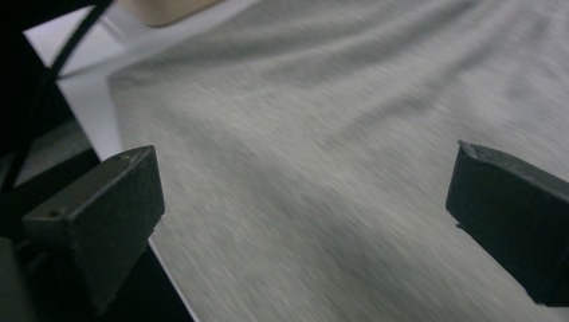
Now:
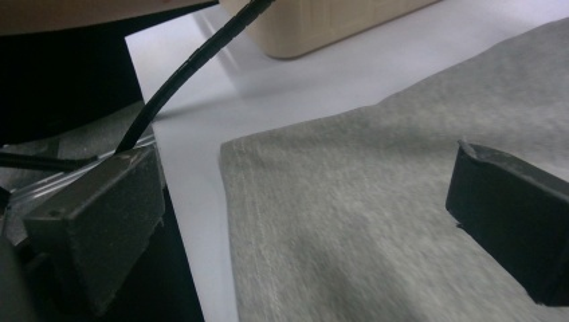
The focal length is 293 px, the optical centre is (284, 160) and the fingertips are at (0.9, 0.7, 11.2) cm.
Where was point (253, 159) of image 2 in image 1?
[131, 80]
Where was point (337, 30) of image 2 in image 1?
[196, 1]
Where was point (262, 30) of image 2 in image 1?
[137, 4]
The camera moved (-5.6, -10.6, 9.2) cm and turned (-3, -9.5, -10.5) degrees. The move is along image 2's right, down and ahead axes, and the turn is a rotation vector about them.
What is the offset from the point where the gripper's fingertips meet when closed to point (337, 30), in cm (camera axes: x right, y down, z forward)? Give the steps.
In image 1: (196, 1)
Lens distortion: small
Corrected for the turn = (196, 1) rotated by (3, 9.5, 10.5) degrees = (276, -24)
Shift in x = 276 − 337 = -61 px
Pixels from centre = 276 − 284 = -8 px
Depth = (focal length × move right − pixels from centre × move ahead) / shift = (293 × (-5.6) − (-8) × 9.2) / (-61) = (-1640.8 − (-73.6)) / (-61) = -1567.2 / (-61) = 25.7 cm
Right of the camera = (x − centre x) × depth / focal length = (337 − 284) × 25.7 / 293 = 4.6 cm
Down from the camera = (y − centre y) × depth / focal length = (30 − 160) × 25.7 / 293 = -11.4 cm
From the fingertips = (right, down, depth) − fingertips = (4.6, -11.4, 25.7) − (0.9, 0.7, 11.2) = (3.7, -12.1, 14.5) cm
Is that point where the fingertips would close? no
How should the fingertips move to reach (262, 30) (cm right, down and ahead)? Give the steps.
In image 1: (137, 4)
Lens distortion: small
Corrected for the turn = (137, 4) rotated by (3, 9.5, 10.5) degrees = (220, -26)
Shift in y = -26 − 30 = -56 px
Pixels from centre = -26 − 160 = -186 px
Depth = (focal length × move down − pixels from centre × move ahead) / shift = (293 × (-10.6) − (-186) × 9.2) / (-56) = (-3105.8 − (-1711.2)) / (-56) = -1394.6 / (-56) = 24.9 cm
Right of the camera = (x − centre x) × depth / focal length = (262 − 284) × 24.9 / 293 = -1.9 cm
Down from the camera = (y − centre y) × depth / focal length = (30 − 160) × 24.9 / 293 = -11.0 cm
From the fingertips = (right, down, depth) − fingertips = (-1.9, -11.0, 24.9) − (0.9, 0.7, 11.2) = (-2.8, -11.7, 13.7) cm
Is that point where the fingertips would close? no
